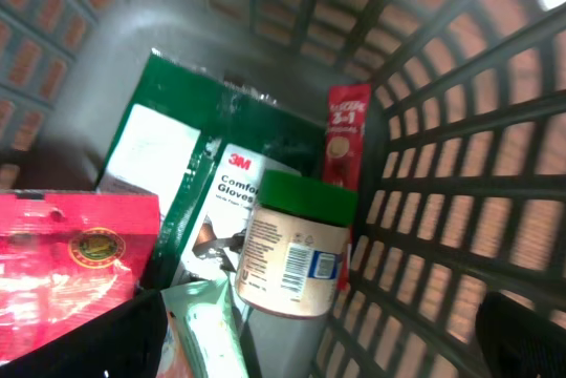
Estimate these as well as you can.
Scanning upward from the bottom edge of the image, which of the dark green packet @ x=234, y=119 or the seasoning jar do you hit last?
the dark green packet

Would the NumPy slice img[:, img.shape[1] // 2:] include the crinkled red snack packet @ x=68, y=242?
no

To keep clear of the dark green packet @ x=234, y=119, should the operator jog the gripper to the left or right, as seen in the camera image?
right

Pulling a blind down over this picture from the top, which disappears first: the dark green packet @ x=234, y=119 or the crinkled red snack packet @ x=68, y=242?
the dark green packet

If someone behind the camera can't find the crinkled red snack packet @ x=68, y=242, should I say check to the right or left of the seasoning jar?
left

